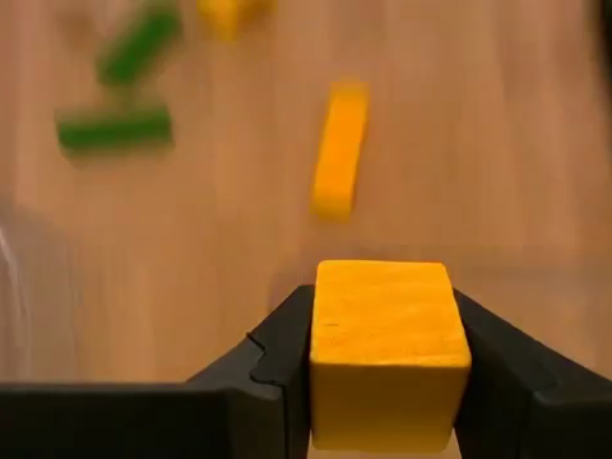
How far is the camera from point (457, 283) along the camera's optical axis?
32.9 centimetres

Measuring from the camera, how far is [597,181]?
354mm

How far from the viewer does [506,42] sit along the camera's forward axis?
1.247 ft

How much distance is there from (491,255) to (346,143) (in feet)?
0.508

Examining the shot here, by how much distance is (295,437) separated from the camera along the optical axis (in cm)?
6.5

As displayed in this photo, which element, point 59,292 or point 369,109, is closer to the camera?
point 59,292

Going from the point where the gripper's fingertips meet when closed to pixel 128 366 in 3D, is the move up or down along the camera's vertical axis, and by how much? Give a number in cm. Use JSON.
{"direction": "down", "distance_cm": 7.7}

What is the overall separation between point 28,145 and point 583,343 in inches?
18.52

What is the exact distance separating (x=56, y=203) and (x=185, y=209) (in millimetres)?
93

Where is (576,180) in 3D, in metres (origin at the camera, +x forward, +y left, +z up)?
(0.355, -0.248, 0.045)

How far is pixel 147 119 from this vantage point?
33.4 centimetres

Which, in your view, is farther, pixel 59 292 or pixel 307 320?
pixel 59 292

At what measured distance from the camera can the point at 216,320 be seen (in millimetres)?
313

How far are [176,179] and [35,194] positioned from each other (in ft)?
0.334

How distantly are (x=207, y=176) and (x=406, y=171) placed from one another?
16.5 cm

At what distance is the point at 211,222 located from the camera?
0.329 meters

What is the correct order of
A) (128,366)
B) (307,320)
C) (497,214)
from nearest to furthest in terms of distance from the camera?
(307,320) → (128,366) → (497,214)

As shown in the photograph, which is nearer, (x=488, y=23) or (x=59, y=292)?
(x=59, y=292)

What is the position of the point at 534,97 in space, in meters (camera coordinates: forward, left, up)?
(0.372, -0.217, 0.125)

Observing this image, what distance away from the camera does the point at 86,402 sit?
3.7 centimetres

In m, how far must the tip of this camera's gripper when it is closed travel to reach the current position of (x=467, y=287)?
0.250

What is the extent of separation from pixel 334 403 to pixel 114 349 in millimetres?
274

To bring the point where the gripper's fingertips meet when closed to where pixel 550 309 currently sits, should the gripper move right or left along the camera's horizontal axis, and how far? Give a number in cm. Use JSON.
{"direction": "right", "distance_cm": 18.6}

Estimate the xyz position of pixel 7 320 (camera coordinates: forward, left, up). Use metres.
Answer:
(0.304, 0.208, -0.064)

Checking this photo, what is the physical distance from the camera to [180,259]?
0.321m

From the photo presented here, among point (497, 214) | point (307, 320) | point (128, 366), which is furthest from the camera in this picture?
point (497, 214)

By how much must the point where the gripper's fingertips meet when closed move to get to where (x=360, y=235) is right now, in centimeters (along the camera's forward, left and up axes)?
(22.6, -2.5, 1.5)
